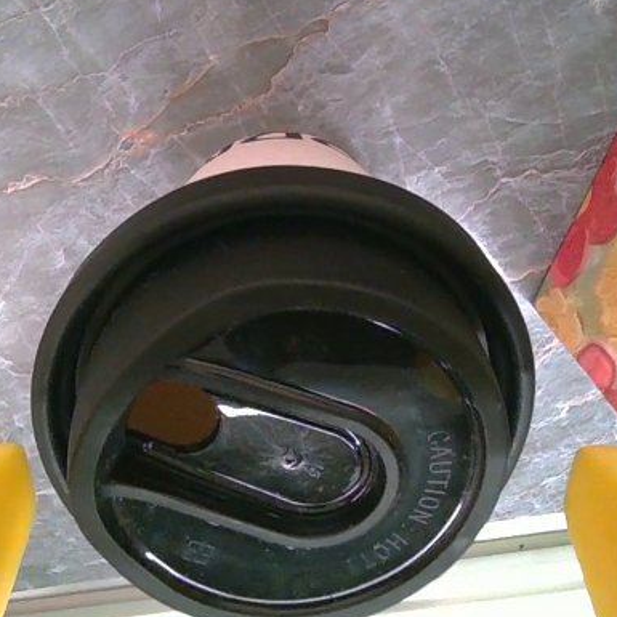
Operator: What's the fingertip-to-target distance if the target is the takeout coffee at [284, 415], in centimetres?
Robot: The takeout coffee at [284, 415] is 0.9 centimetres away.
